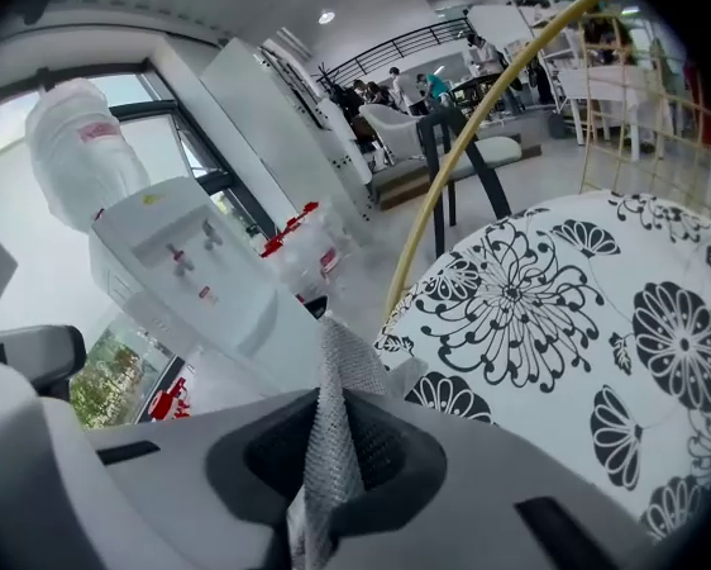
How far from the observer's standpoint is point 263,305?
1.515 feet

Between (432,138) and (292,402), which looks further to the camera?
(432,138)

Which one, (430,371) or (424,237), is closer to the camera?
(430,371)

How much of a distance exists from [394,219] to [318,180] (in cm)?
74.6

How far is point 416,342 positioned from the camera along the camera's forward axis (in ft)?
0.513

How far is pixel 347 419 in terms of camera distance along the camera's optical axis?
8.4 cm

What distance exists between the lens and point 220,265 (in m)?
0.412

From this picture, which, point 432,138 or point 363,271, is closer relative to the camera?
point 432,138

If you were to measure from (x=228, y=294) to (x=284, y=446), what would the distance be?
45.3cm

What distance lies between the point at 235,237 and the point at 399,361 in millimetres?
524

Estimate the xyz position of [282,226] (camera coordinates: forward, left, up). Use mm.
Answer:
(1487, 594, 497)

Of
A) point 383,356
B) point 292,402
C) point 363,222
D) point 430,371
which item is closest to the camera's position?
point 292,402

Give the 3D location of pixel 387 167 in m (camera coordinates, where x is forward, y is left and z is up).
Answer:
(2.360, -0.453, 1.556)

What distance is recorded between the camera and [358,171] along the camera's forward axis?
192.4 centimetres

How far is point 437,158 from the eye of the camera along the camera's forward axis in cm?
56.7

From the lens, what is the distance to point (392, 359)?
159mm

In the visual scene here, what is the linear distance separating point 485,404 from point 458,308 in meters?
0.080

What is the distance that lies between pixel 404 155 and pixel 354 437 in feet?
2.664

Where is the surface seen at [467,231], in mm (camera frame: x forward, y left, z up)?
(1030, -648, 313)

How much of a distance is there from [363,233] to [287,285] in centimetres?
81.8

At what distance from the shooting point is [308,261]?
0.936m

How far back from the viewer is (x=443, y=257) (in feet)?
0.633

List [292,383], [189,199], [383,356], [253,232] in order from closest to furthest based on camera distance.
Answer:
1. [383,356]
2. [189,199]
3. [292,383]
4. [253,232]
